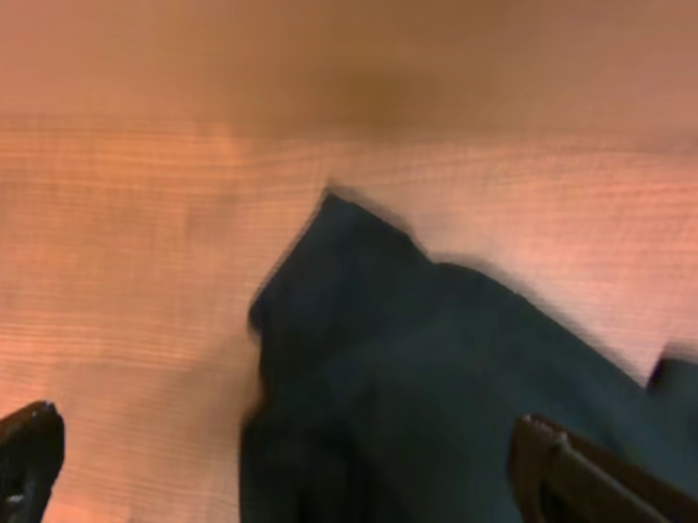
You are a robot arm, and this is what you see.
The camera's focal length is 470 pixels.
<question>From the jaws, how far left or right is the dark cloth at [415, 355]?</question>
<answer>The left-right offset of the dark cloth with respect to the end effector is 0.067 meters to the right.</answer>
<question>How far is the dark cloth from me, looking through this camera?</question>
<answer>The dark cloth appears at a camera distance of 0.254 meters.</answer>
